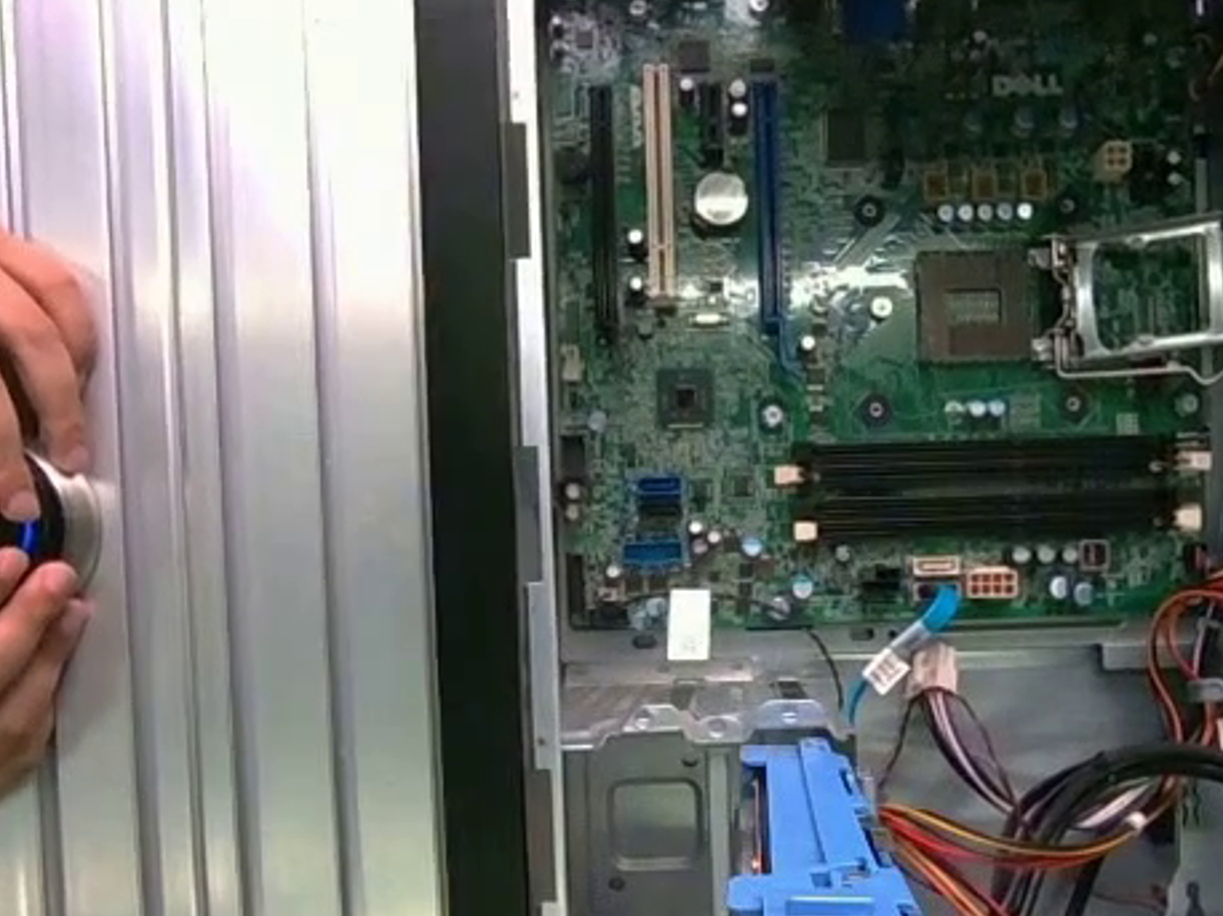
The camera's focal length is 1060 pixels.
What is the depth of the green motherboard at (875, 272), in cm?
39.9
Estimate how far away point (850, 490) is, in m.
0.394
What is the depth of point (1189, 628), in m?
0.401
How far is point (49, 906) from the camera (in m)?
0.420
